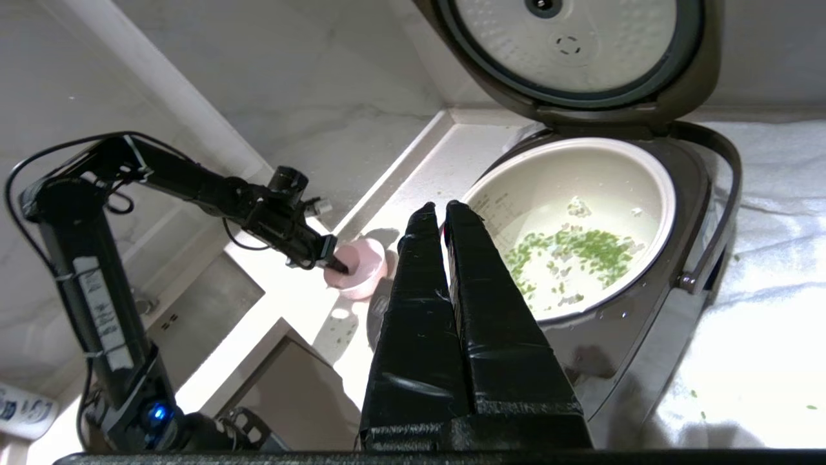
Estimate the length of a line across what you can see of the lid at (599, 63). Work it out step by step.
Real size ≈ 25.6 cm
Endpoints: (461, 63), (719, 63)
Size in the image = 719 - 461 = 258 px
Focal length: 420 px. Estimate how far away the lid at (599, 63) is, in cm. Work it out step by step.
Depth = focal length * real size / size in the image = 420 * 25.6 / 258 = 41.7 cm
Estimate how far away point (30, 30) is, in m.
0.908
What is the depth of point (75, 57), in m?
0.963
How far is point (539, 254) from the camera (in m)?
0.534
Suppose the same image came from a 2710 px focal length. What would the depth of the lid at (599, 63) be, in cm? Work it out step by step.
Depth = focal length * real size / size in the image = 2710 * 25.6 / 258 = 268.9 cm
